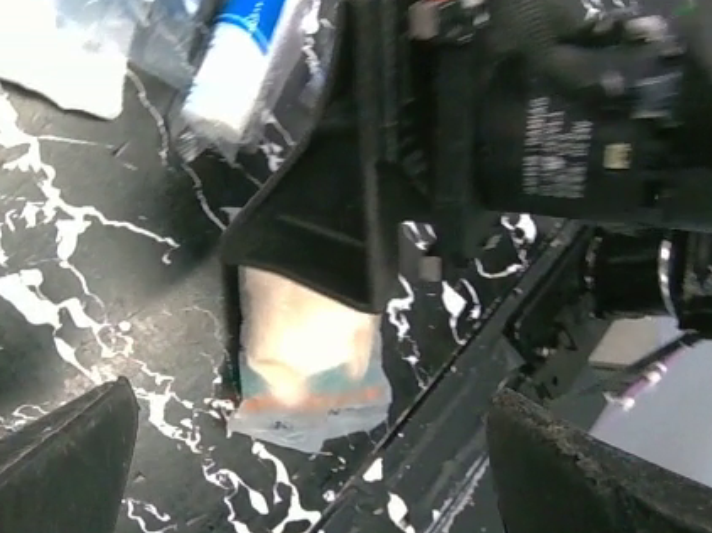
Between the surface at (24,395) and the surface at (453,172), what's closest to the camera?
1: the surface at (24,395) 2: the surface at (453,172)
2
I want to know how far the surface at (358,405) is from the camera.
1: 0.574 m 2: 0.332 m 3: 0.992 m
2
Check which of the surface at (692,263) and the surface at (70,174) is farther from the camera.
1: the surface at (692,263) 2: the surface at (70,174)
1
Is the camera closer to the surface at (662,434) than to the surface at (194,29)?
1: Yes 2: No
2
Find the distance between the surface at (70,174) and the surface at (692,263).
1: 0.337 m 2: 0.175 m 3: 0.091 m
1
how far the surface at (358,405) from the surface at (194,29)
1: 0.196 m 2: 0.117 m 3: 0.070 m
1
